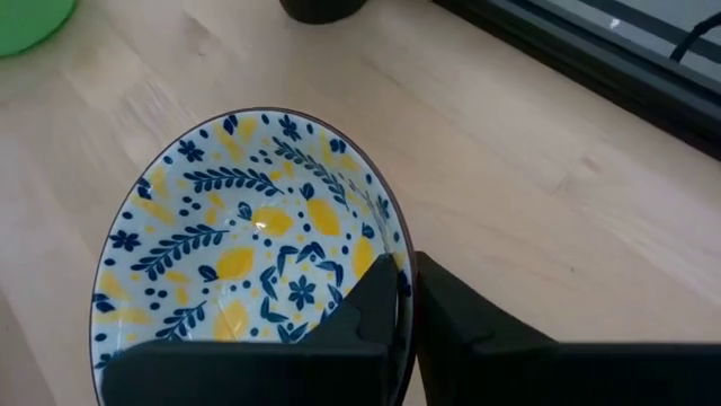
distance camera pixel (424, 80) Approximately 8.4 inches.
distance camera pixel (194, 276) Approximately 5.9 inches.
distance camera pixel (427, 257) Approximately 3.9 inches.
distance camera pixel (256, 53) Approximately 9.5 inches.
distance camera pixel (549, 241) Approximately 6.6 inches.
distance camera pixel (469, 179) Approximately 7.3 inches.
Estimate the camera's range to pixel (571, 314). It's about 6.1 inches away.
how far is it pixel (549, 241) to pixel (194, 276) approx 6.2 inches
